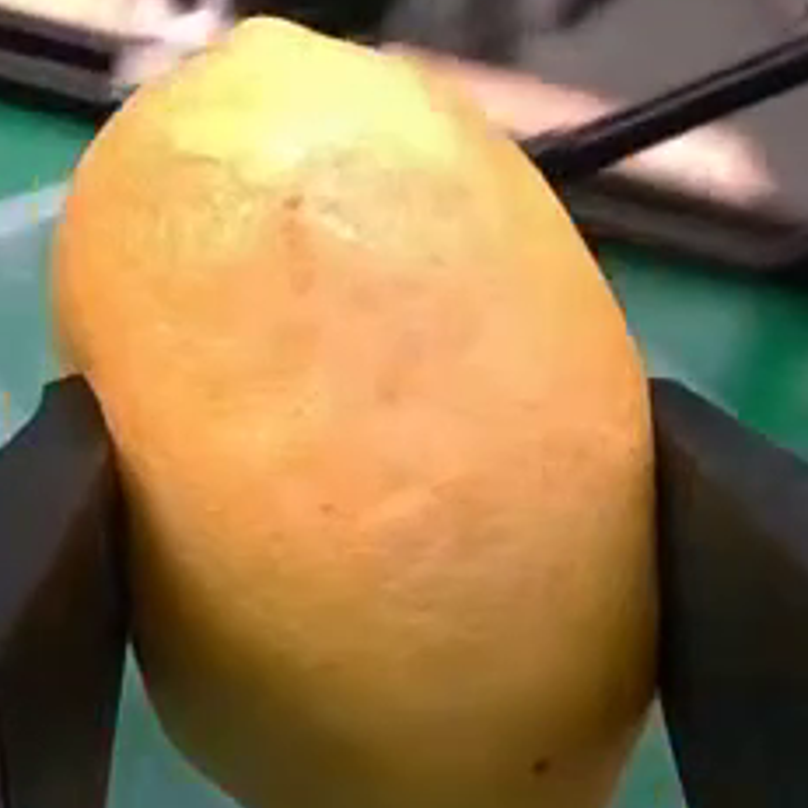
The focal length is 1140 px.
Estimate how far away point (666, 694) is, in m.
0.090
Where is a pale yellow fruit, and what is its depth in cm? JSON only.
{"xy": [344, 330], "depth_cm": 8.8}
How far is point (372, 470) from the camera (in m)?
0.086
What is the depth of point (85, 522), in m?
0.082
